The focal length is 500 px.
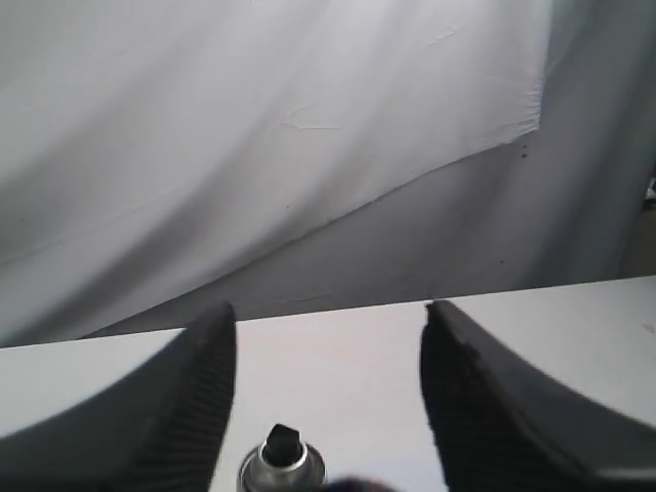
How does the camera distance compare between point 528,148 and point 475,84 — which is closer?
point 475,84

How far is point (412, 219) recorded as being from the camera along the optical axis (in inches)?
40.65

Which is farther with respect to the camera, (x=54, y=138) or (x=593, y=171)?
(x=593, y=171)

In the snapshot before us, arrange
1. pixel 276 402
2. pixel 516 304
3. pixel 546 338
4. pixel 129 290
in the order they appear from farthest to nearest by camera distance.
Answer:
pixel 129 290
pixel 516 304
pixel 546 338
pixel 276 402

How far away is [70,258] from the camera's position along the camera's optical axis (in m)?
0.852

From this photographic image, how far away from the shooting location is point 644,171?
3.424 ft

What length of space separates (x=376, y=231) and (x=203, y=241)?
34.2 centimetres

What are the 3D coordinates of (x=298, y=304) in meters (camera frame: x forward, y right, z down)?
(1.048, -0.058, 0.169)

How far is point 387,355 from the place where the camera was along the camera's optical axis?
0.649 metres

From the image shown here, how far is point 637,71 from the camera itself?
97.5 cm

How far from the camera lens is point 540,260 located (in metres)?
1.182

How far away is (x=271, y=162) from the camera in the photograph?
884mm

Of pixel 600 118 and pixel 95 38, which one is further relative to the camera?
pixel 600 118

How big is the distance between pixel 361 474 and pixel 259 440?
11.0 cm

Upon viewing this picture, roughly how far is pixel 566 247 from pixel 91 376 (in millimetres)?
1022

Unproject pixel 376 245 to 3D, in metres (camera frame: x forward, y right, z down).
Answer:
(1.035, 0.103, 0.045)

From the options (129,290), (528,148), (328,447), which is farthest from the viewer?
(528,148)

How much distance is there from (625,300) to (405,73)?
50.6cm

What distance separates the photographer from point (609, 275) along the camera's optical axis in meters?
1.175

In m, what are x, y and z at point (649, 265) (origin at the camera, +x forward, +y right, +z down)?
(1.147, 0.726, 0.095)

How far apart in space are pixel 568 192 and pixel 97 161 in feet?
3.083

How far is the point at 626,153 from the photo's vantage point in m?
1.042

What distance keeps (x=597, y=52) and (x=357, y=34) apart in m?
0.483
